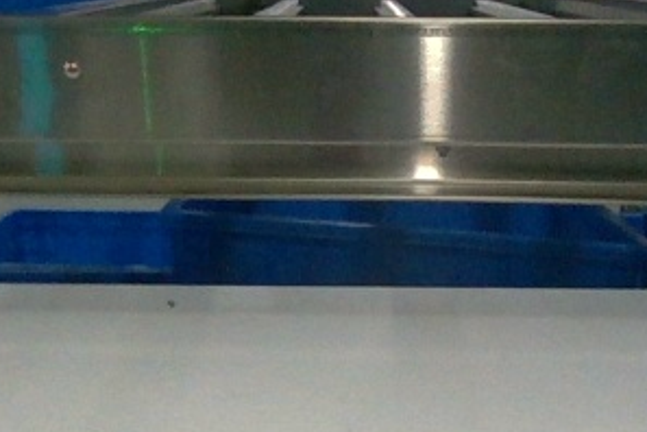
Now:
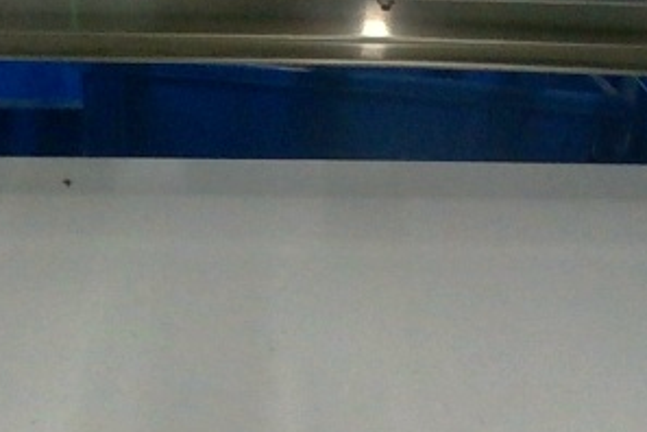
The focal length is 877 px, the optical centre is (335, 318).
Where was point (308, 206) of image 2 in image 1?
[378, 321]
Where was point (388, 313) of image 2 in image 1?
[451, 404]
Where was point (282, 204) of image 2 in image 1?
[355, 320]
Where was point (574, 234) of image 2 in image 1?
[613, 344]
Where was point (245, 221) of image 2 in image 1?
[323, 333]
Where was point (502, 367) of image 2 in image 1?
out of view
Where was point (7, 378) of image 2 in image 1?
out of view
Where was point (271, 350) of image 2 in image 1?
out of view
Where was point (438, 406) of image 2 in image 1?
out of view
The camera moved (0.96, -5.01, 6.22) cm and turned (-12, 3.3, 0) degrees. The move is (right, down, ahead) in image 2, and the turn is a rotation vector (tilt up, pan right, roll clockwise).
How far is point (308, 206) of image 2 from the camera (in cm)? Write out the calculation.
In image 1: (378, 321)
Lens distortion: small
With the camera's turn undone = (378, 321) rotated by (12, -3.3, 0) degrees = (328, 135)
Parallax in y = 135 - 206 = -71 px
Pixels from centre = 135 - 318 = -183 px
Depth = (focal length * move down - pixels from centre * move ahead) / parallax = (877 * (-5.01) - (-183) * 6.22) / (-71) = (-4393.77 - (-1138.26)) / (-71) = -3255.51 / (-71) = 45.9 cm
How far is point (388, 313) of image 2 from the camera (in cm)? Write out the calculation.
In image 1: (451, 404)
Lens distortion: small
With the camera's turn undone = (451, 404) rotated by (12, -3.3, 0) degrees = (400, 220)
Parallax in y = 220 - 313 = -93 px
Pixels from centre = 220 - 318 = -98 px
Depth = (focal length * move down - pixels from centre * move ahead) / parallax = (877 * (-5.01) - (-98) * 6.22) / (-93) = (-4393.77 - (-609.56)) / (-93) = -3784.21 / (-93) = 40.7 cm
